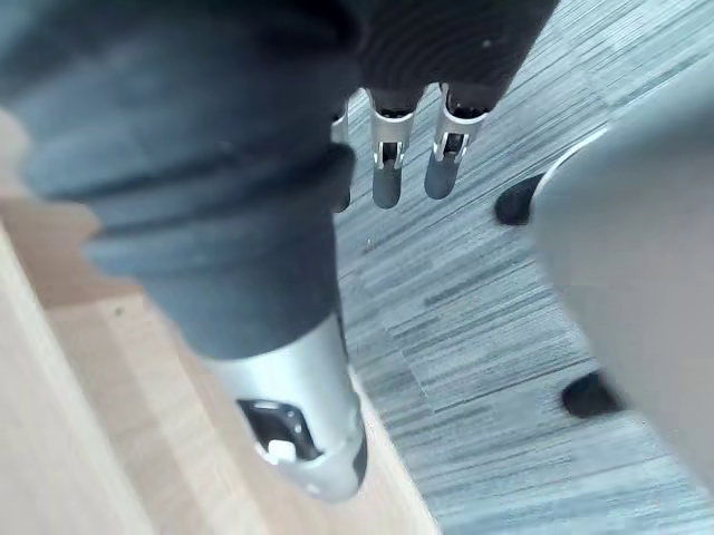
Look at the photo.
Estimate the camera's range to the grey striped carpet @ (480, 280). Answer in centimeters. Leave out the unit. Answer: 59.9
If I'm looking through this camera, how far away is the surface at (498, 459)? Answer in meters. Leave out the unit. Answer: 0.628
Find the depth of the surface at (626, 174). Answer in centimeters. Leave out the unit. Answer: 13.4
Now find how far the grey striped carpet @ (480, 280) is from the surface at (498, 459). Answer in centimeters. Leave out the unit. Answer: 33.9
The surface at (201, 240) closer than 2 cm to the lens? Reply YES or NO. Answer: NO.
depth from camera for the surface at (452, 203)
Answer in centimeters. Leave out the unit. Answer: 59.9
